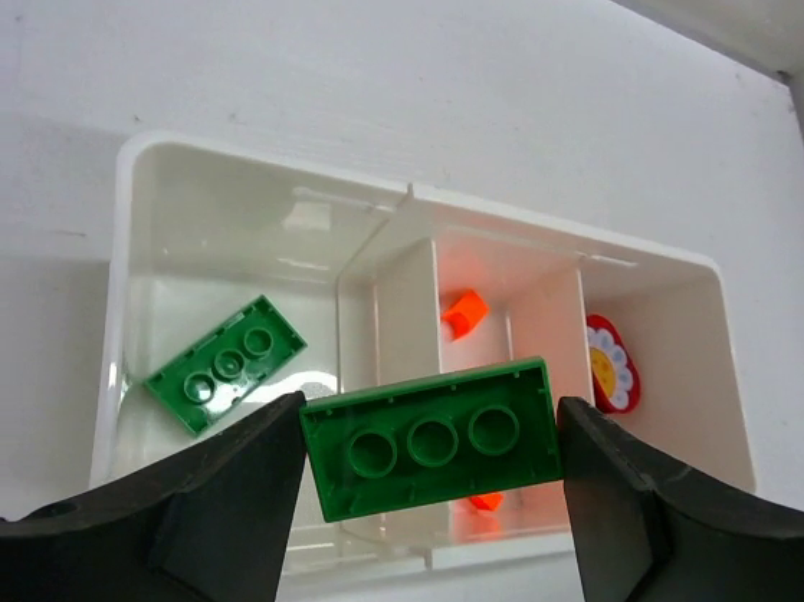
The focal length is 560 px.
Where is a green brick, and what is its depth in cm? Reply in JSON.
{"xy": [209, 378], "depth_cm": 23.9}
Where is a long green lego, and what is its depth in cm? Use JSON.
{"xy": [452, 436], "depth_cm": 14.1}
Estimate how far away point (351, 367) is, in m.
0.284
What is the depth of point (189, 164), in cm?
18.5
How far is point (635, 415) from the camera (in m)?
0.356
